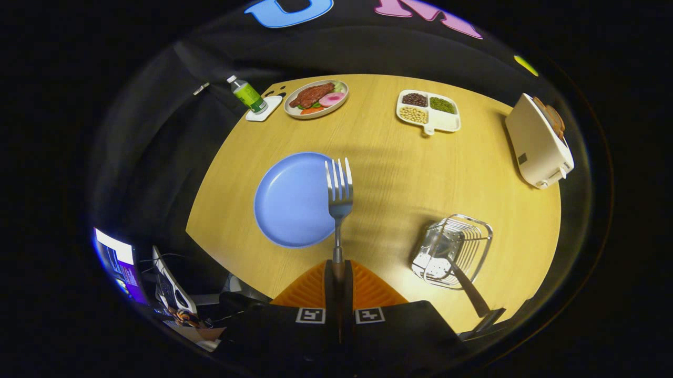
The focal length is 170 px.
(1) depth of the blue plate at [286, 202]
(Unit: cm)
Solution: 34.2
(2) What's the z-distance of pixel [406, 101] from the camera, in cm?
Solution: 36.5
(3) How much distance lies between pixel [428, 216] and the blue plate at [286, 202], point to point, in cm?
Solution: 27.4
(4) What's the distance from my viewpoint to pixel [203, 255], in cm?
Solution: 84.6
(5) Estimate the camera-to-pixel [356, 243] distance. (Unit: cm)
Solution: 28.7
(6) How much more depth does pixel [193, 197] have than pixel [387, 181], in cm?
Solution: 42.3
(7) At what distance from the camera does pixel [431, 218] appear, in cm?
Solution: 26.8
